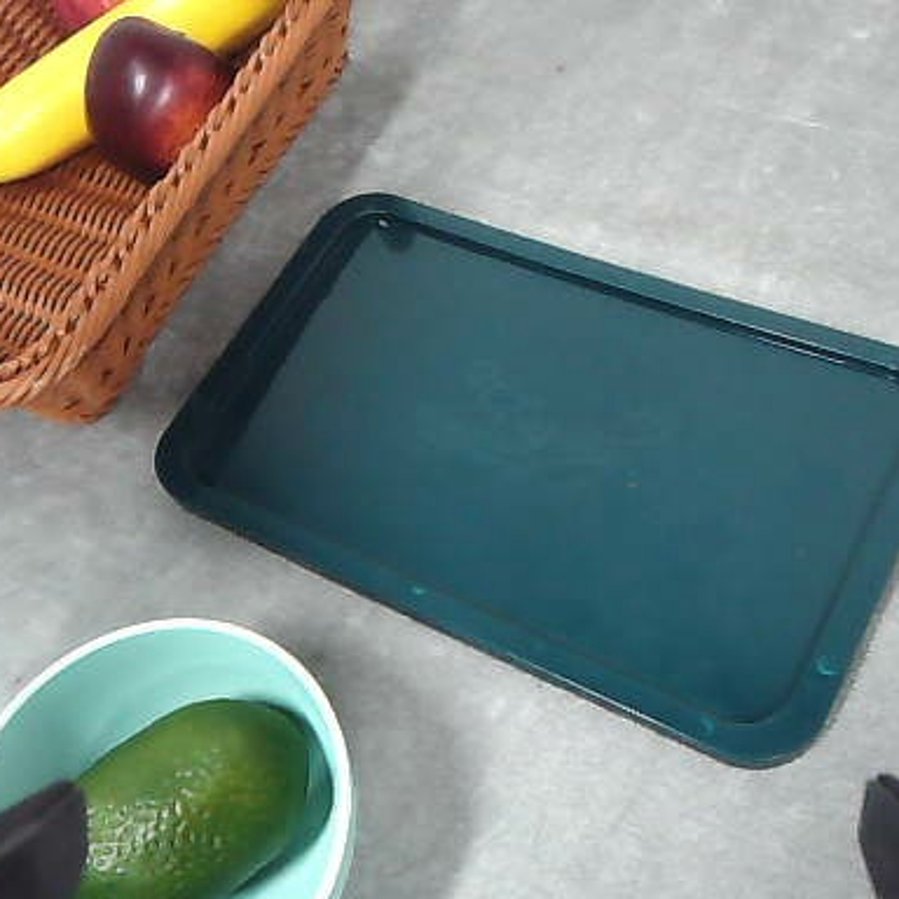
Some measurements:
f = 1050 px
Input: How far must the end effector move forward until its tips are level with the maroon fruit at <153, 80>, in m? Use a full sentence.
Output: Looking down the gripper's axis, the fingertips are behind the maroon fruit at <153, 80> by 0.357 meters.
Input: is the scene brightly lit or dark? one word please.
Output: bright
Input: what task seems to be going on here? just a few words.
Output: sorting or moving produce between containers
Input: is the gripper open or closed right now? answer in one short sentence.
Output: the gripper is open, with its two fingers far apart.
